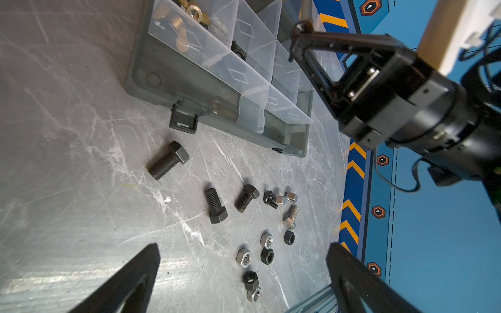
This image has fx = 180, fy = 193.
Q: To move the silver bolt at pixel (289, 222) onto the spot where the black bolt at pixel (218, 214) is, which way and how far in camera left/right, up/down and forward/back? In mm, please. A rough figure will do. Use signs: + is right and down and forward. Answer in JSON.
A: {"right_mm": -130, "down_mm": -62, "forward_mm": -143}
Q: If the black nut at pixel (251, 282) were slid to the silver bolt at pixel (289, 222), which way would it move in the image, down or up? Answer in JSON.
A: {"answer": "up"}
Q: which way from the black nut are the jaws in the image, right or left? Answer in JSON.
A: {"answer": "left"}
